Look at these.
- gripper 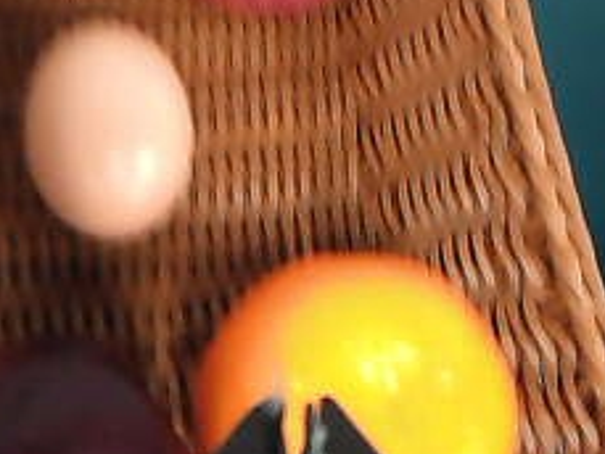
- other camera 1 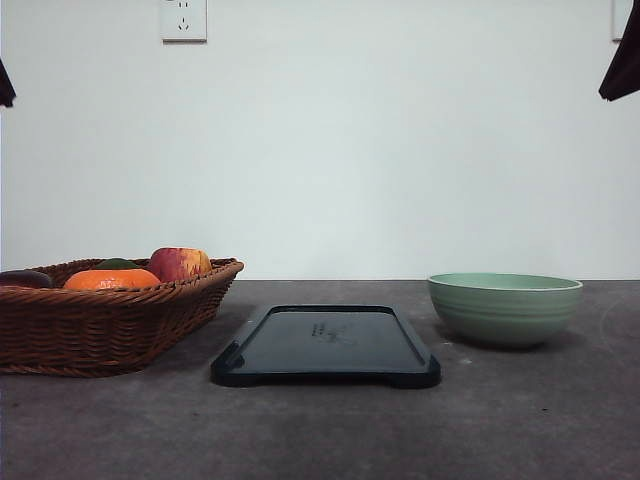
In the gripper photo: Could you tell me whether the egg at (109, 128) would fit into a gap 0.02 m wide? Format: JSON {"value": false}
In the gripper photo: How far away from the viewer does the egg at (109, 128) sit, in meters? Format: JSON {"value_m": 0.297}
